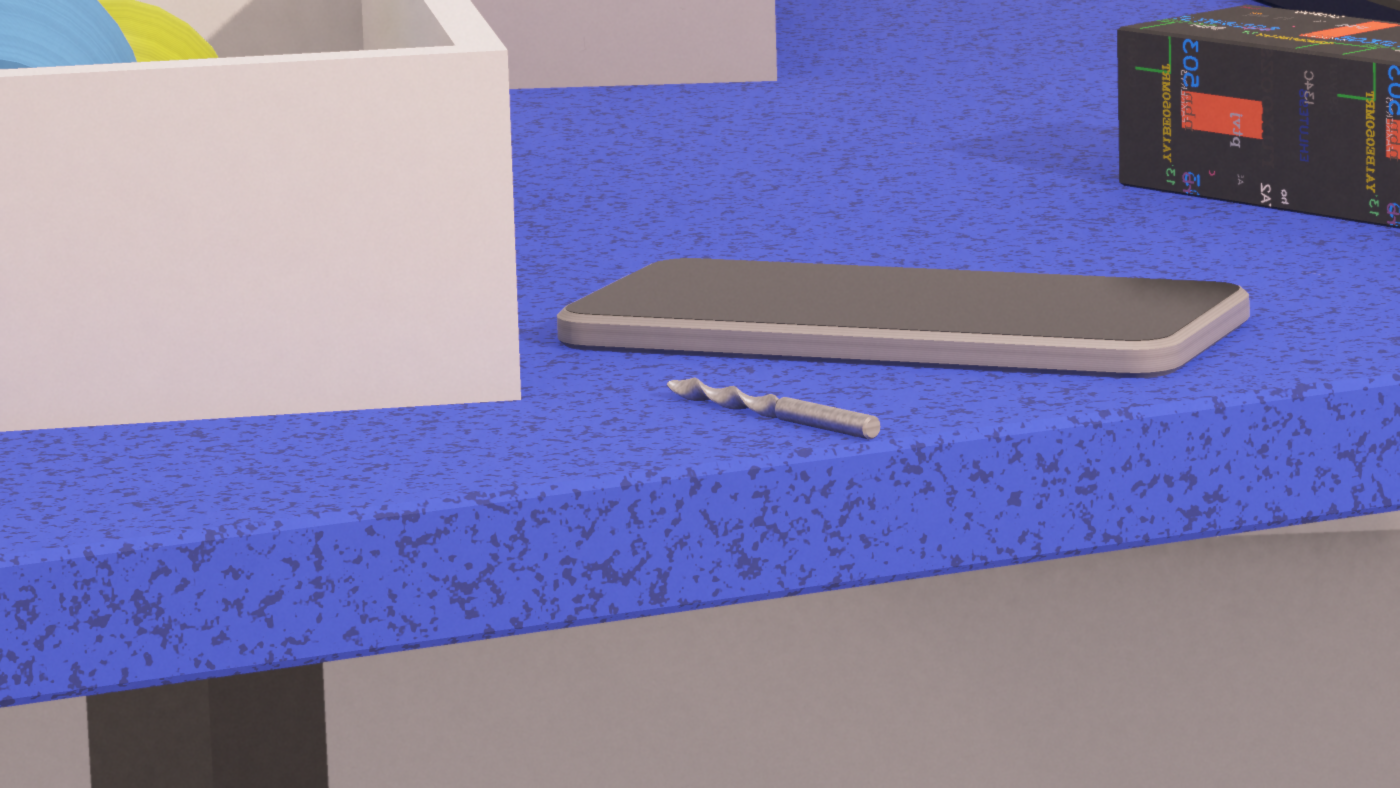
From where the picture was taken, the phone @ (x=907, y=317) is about 1.3 meters away.
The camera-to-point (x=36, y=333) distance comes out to 1.2 meters.
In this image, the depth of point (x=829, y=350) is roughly 1.3 meters.
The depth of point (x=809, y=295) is 1.3 meters.
